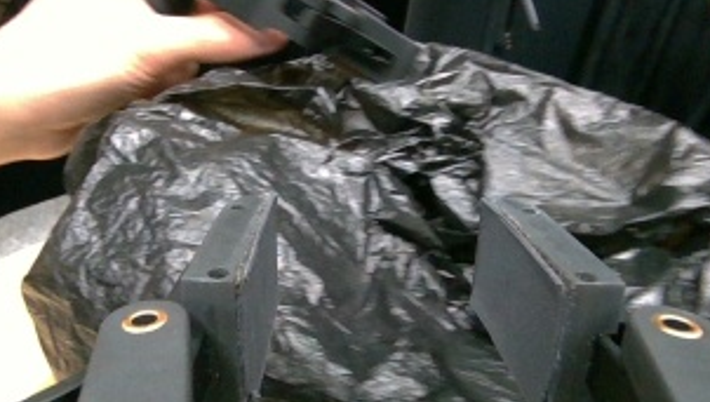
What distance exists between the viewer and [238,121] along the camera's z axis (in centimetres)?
18.8

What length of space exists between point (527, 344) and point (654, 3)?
6.683 ft

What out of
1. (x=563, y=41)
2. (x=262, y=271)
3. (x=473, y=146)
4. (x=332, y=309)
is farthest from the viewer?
(x=563, y=41)

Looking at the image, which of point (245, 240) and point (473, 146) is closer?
point (245, 240)

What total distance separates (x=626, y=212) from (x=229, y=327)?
0.411 feet

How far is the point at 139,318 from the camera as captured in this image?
66 millimetres

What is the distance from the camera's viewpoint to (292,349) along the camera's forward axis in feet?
0.35

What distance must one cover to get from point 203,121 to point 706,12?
77.86 inches

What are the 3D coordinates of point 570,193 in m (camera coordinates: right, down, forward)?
(0.067, -0.002, 0.163)

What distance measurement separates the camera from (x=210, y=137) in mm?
159

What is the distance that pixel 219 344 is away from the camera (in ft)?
0.23

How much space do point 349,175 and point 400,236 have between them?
0.03 m

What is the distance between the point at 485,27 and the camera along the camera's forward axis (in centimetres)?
139.5

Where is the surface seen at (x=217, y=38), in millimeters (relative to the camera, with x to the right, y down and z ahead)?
(-58, -68, 213)

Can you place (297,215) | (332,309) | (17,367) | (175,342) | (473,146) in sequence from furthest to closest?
(17,367) > (473,146) > (297,215) > (332,309) > (175,342)

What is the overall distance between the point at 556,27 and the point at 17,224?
5.546 feet

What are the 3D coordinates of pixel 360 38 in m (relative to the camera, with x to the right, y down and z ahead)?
(0.002, -0.071, 0.223)

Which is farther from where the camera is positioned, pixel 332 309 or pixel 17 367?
pixel 17 367

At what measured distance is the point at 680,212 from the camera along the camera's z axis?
0.14 m

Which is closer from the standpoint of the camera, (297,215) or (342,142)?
(297,215)

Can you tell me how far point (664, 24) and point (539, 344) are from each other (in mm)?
2036

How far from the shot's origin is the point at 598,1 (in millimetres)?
1783

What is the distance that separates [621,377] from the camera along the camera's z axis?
67 mm
